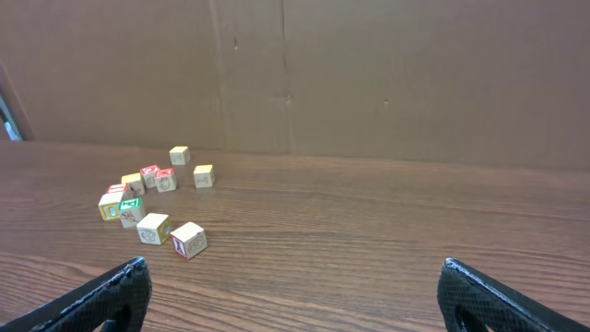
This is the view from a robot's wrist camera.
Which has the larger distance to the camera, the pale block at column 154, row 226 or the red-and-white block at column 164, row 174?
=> the red-and-white block
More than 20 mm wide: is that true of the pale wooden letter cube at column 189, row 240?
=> yes
